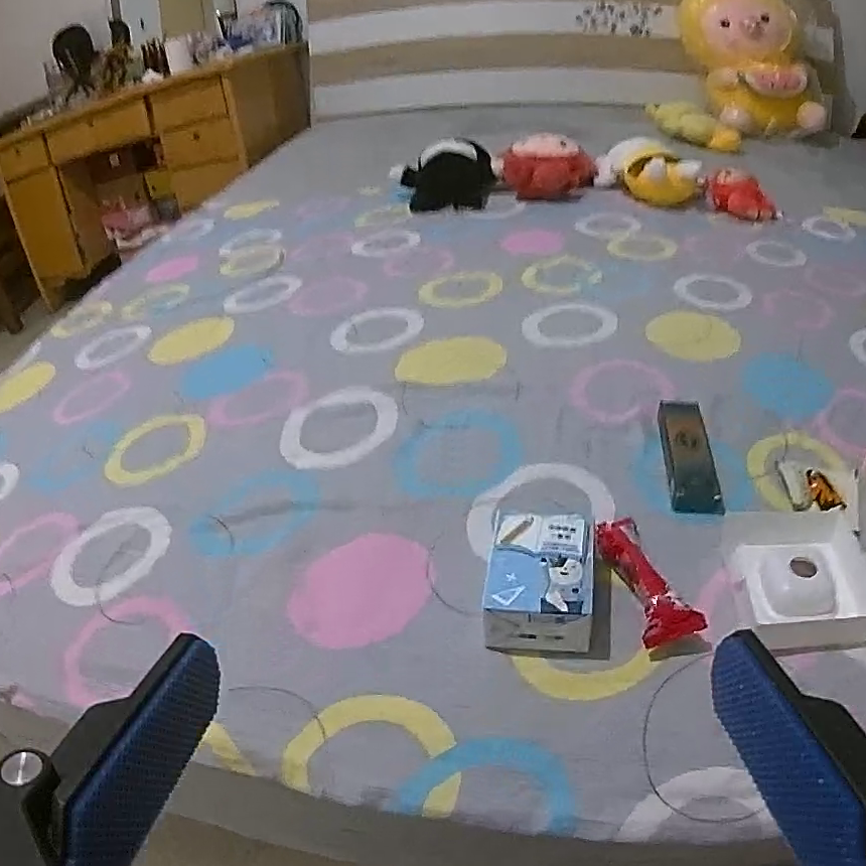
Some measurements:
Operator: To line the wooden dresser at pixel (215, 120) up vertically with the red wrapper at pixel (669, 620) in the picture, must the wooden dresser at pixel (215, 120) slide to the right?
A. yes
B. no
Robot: A. yes
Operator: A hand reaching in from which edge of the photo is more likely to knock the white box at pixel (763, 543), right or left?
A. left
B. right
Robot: B. right
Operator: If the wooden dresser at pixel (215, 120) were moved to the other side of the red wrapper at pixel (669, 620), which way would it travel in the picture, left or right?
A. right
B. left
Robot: A. right
